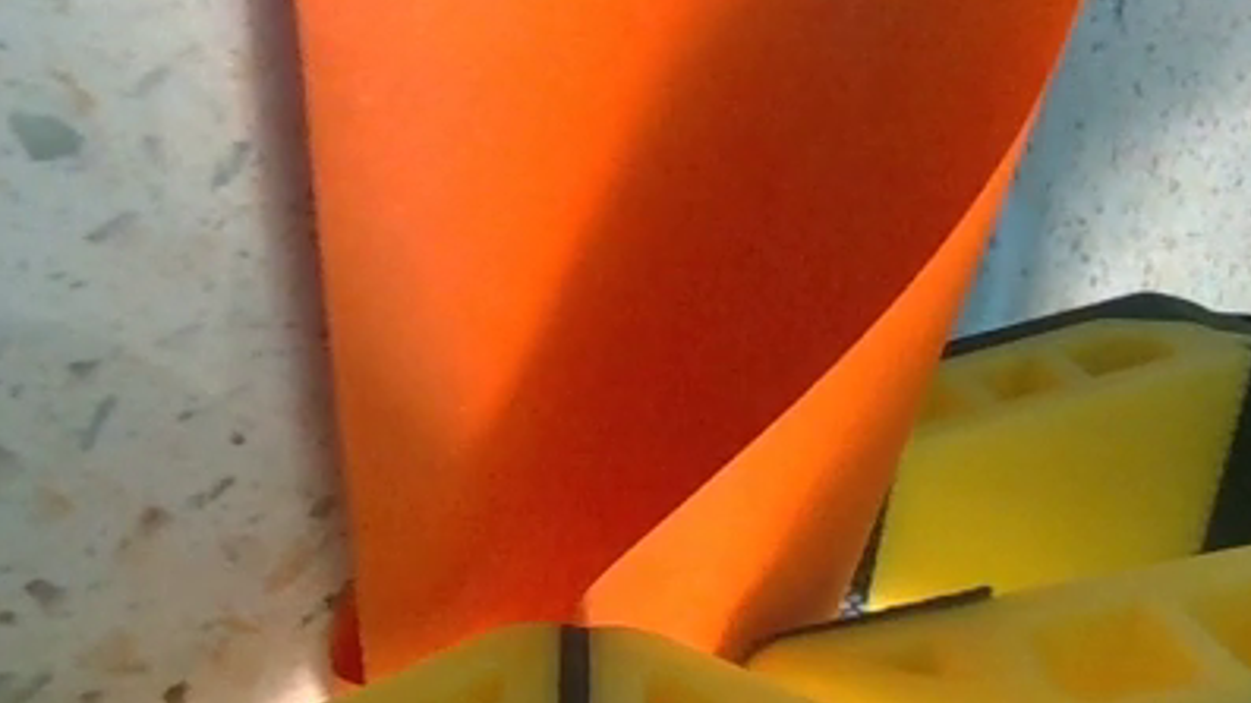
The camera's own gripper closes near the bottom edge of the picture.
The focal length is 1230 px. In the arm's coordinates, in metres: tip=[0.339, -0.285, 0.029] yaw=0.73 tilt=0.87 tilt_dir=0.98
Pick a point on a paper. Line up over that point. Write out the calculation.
Paper: pixel (625, 181)
Spot straight below the gripper: (459, 626)
Offset right in the image: about 0.019 m
Offset up in the image: about 0.034 m
Image right, in the arm's axes = (cos(yaw), sin(yaw)) = (cos(0.73), sin(0.73)) = (0.745, 0.667)
Image up, in the arm's axes = (-sin(yaw), cos(yaw)) = (-0.667, 0.745)
Move = offset right * image right + offset up * image up = 0.019 * (0.745, 0.667) + 0.034 * (-0.667, 0.745) = (-0.009, 0.038) m
Target = tip + move = (0.339, -0.285) + (-0.009, 0.038) = (0.330, -0.247) m
Length of the move = sqrt((-0.009)^2 + 0.038^2) = 0.039 m
Lined up already (within 0.02 m)? 0.039 >= 0.02, so no
